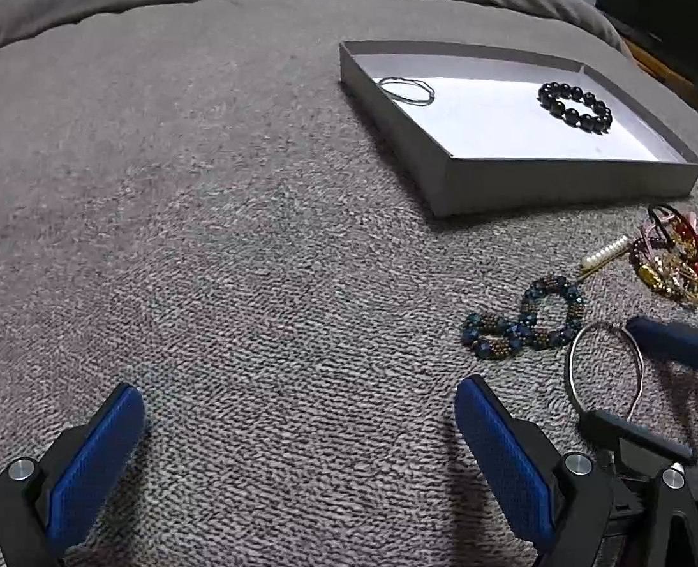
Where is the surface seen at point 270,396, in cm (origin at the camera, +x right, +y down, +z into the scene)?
(-2.7, 4.0, 13.2)

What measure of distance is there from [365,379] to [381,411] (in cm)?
1.3

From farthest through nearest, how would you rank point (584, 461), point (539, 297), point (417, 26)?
1. point (417, 26)
2. point (539, 297)
3. point (584, 461)

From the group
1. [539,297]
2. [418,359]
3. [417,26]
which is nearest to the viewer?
[418,359]

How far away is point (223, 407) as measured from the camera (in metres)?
0.13

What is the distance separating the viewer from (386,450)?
0.12m

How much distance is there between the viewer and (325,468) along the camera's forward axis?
0.12m

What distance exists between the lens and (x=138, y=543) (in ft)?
0.30

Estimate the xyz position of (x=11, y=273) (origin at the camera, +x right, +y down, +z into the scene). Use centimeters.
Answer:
(-18.3, -0.5, 15.6)

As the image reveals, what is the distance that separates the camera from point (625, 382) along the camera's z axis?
14.4 centimetres

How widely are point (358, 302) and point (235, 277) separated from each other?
0.05 meters

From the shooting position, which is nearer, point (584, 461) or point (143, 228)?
point (584, 461)

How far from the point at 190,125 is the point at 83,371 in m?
0.19

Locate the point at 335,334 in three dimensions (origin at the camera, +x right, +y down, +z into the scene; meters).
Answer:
(-0.005, 0.020, 0.150)

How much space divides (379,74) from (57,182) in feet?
0.89

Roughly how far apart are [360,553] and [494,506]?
48mm

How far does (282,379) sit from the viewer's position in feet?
0.45

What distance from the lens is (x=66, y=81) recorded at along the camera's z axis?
1.022ft

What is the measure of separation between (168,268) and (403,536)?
0.15m

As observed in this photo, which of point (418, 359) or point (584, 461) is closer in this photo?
point (584, 461)

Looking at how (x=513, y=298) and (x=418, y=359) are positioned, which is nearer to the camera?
(x=418, y=359)

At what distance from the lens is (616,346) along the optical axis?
15.4 centimetres

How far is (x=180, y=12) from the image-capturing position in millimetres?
467
